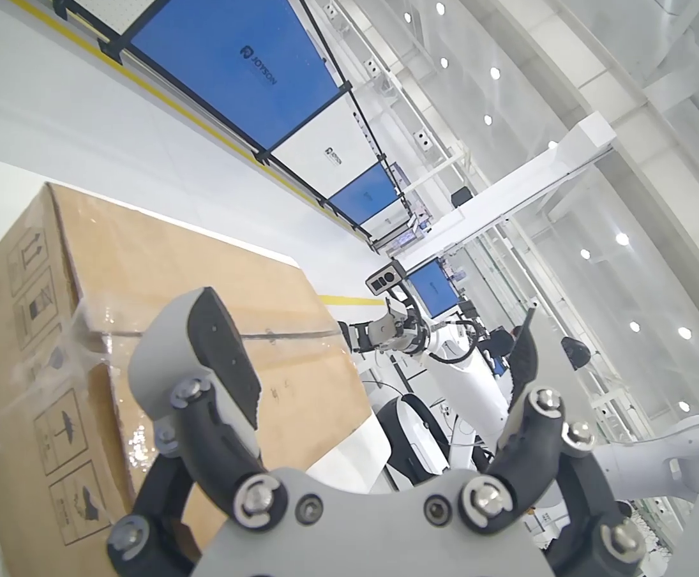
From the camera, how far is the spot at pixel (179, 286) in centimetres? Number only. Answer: 24.7
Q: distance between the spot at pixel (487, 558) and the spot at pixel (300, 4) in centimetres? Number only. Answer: 286.1
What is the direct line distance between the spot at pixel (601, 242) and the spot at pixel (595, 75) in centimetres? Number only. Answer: 383.9
